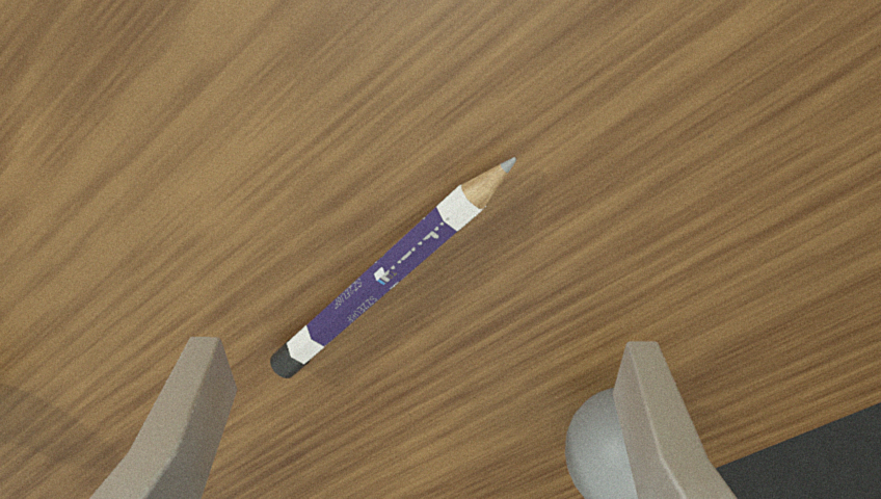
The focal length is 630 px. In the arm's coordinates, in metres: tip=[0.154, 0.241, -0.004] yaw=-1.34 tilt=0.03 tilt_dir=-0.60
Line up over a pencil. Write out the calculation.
Pencil: pixel (390, 269)
Spot straight below the gripper: (426, 238)
Error right in the picture ~ -0.010 m
Error up in the picture ~ -0.010 m
Picture right, in the arm's axes = (cos(yaw), sin(yaw)) = (cos(-1.34), sin(-1.34)) = (0.229, -0.973)
Picture up, in the arm's axes = (-sin(yaw), cos(yaw)) = (0.973, 0.229)
Move = error right * picture right + error up * picture up = -0.010 * (0.229, -0.973) + (-0.010) * (0.973, 0.229) = (-0.012, 0.007) m
Goal = tip + move = (0.154, 0.241) + (-0.012, 0.007) = (0.142, 0.248) m
Distance to move = sqrt((-0.012)**2 + 0.007**2) = 0.014 m
Already lined up (within 0.02 m)? 0.014 < 0.02, so yes
